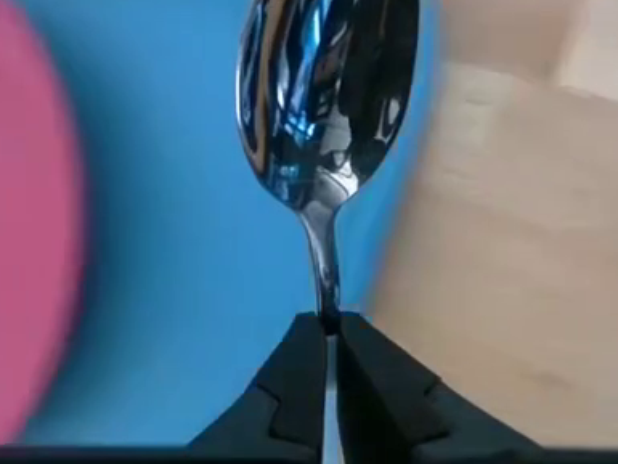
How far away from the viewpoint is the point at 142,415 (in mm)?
214

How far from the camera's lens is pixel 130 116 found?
0.742 ft

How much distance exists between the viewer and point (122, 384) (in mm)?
216

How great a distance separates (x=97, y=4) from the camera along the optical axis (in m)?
0.240

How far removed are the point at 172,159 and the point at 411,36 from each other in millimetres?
139

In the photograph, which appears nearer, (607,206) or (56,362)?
(607,206)

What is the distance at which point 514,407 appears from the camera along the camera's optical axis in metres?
0.177

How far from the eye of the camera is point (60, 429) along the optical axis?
22.0 cm

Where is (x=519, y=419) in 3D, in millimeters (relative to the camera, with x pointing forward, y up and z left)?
(176, -63, -70)

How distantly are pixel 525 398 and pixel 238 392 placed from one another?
0.342ft

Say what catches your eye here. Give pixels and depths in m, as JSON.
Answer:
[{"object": "spoon", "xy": [328, 76], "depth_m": 0.099}]

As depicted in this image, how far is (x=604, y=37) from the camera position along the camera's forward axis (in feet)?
0.589

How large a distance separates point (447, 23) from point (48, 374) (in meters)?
0.219

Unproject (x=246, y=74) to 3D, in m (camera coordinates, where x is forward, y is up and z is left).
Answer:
(0.099, 0.030, 0.012)

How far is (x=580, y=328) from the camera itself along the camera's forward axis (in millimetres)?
175

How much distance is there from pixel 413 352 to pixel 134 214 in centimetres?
12.8

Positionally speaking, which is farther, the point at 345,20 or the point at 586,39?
the point at 586,39
